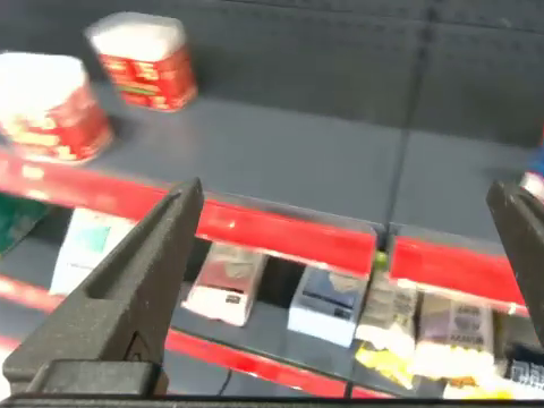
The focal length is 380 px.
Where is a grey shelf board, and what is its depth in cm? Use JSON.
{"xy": [307, 162], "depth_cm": 35.9}
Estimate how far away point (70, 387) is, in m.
0.06
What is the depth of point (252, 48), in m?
0.52
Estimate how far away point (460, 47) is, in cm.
45.6
